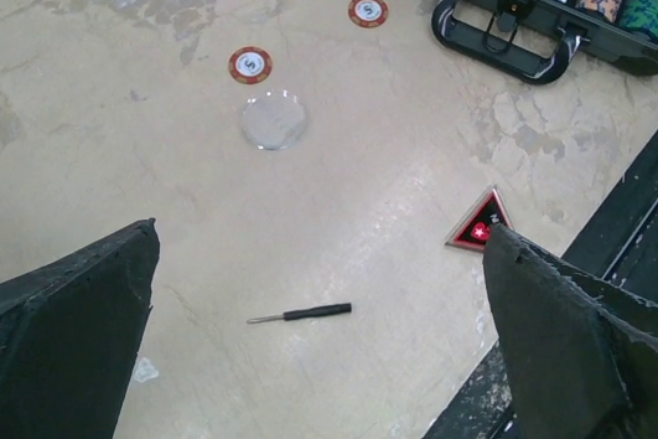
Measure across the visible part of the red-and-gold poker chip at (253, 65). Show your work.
True size ≈ 3.9 cm
Edge pixels: (229, 65), (271, 65)
Size in pixels = 271 − 229 = 42 px
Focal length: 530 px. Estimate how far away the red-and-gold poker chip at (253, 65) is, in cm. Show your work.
Depth = focal length × true size / size in pixels = 530 × 3.9 / 42 = 49.2 cm
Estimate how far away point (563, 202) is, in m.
0.469
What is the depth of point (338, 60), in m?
0.512
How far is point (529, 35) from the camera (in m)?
0.533
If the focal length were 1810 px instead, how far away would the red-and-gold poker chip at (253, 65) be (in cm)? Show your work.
Depth = focal length × true size / size in pixels = 1810 × 3.9 / 42 = 168.1 cm
